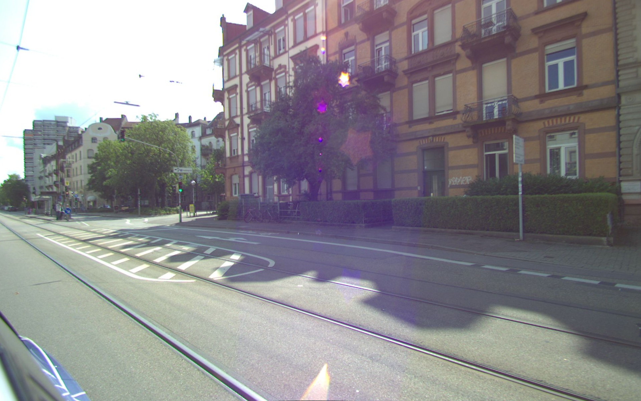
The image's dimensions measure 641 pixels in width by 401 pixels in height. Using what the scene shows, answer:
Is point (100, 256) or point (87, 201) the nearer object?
point (100, 256)

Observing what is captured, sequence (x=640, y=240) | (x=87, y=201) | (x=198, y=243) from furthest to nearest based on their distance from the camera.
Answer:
(x=87, y=201)
(x=198, y=243)
(x=640, y=240)

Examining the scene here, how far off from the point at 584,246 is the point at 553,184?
5055 mm

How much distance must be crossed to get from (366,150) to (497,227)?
6709 millimetres

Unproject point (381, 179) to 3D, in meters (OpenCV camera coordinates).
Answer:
(4.01, -1.20, 20.37)

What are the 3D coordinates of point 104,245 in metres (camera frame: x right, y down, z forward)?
(-7.94, 1.69, 12.51)

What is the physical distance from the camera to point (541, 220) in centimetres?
964

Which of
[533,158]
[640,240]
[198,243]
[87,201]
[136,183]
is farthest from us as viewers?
[87,201]

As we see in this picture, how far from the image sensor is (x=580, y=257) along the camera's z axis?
7.46m

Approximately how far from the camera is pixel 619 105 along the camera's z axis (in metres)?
12.5

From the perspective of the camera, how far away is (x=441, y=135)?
17.4 metres

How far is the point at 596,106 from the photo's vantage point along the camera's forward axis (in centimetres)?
1300

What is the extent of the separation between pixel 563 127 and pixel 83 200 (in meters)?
90.7

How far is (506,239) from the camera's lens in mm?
10134

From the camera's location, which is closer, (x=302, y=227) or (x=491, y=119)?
(x=491, y=119)

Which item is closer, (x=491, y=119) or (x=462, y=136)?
(x=491, y=119)

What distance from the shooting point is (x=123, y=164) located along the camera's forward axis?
43.0 m

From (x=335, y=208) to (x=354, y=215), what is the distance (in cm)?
117

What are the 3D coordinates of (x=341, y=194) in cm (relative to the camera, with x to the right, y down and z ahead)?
(176, -33, 2231)

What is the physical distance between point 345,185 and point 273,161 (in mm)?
6855

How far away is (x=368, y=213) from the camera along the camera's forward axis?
15.0 meters

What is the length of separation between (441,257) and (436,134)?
36.6ft

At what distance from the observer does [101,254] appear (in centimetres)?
1020
